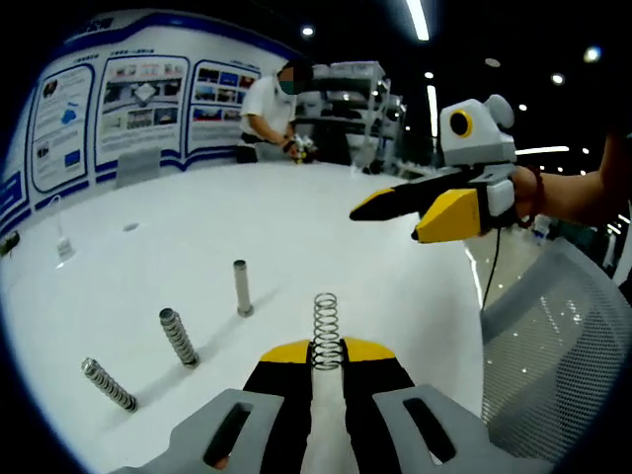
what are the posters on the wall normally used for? they're normally used to show information to people passing by.
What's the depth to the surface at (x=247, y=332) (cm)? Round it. 17
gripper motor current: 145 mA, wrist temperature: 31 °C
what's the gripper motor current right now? the gripper motor current is 145 mA.
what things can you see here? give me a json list ["spring", "metal pins", "table", "gripper", "person", "posters", "shelves", "mesh chair", "ceiling lights"]
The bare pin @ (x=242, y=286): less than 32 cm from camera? Yes.
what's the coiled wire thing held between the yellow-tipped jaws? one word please spring
